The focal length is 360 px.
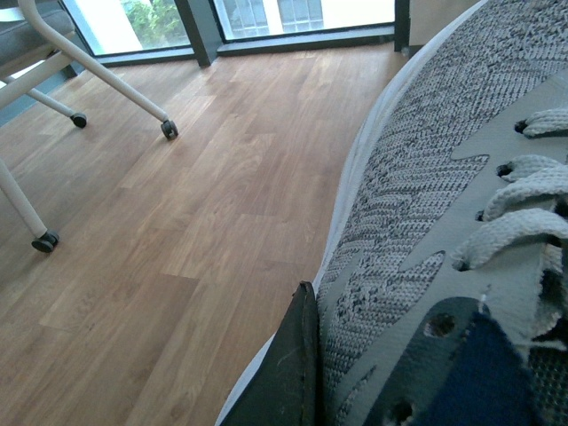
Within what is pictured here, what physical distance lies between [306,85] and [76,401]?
1.112 metres

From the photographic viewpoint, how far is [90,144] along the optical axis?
52.92 inches

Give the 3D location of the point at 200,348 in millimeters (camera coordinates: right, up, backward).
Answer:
(-151, -237, -639)

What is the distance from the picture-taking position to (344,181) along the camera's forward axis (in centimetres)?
13.7

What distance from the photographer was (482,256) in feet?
0.219

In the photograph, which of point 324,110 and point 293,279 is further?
point 324,110

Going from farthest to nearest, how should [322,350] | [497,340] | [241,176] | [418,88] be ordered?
[241,176]
[418,88]
[322,350]
[497,340]

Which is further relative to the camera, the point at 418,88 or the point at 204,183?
the point at 204,183

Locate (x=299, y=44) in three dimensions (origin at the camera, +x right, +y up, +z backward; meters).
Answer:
(0.066, 0.715, -1.456)

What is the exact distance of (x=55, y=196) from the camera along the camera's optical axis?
1.128m

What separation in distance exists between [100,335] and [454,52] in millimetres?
791

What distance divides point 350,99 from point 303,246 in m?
0.595

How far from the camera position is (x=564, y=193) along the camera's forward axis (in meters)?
0.066

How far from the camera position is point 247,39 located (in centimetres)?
159.5

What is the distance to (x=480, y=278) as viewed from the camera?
0.214ft

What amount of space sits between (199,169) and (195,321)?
503 millimetres

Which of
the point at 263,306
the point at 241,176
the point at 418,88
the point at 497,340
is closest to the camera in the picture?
the point at 497,340

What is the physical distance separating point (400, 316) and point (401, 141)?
0.196ft

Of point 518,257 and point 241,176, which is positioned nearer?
point 518,257

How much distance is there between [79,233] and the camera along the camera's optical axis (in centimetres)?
96.4

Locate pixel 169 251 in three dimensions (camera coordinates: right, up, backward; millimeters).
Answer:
(-266, -79, -828)

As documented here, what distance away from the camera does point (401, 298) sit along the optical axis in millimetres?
71

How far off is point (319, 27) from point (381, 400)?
5.549 feet
